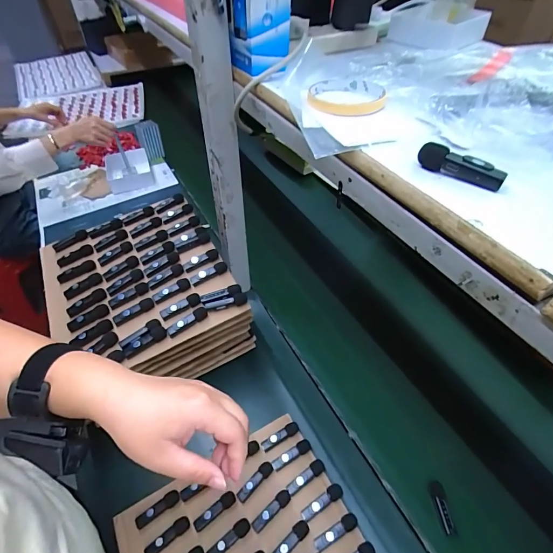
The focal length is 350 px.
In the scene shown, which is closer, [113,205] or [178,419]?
[178,419]

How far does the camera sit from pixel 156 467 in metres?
0.272

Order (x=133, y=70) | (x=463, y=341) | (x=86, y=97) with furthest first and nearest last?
(x=133, y=70)
(x=86, y=97)
(x=463, y=341)

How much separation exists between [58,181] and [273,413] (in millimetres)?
984

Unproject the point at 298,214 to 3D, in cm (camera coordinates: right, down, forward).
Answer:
(6.8, -19.3, 109.1)

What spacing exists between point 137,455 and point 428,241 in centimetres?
27.9

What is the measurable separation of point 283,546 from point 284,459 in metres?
0.107

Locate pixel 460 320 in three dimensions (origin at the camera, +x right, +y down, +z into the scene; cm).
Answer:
(41.0, 9.9, 78.4)

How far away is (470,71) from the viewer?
16.44 inches

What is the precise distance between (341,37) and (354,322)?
50.6cm

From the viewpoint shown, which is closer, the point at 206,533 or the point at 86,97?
the point at 206,533

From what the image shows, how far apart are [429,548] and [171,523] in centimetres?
36.3

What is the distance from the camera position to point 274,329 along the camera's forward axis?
717mm

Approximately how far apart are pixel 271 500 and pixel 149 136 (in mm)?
1066

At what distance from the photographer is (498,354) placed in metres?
0.726

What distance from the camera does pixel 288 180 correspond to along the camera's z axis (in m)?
1.115

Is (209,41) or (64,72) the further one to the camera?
(64,72)

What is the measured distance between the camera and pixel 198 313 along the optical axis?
0.545 meters

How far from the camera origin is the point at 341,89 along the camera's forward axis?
1.300 ft

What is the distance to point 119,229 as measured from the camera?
688 mm

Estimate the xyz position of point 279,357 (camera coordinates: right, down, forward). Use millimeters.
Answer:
(6, 154, 674)

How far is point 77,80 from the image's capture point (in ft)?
5.514

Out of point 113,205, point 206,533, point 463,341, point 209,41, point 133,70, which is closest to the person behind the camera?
point 209,41
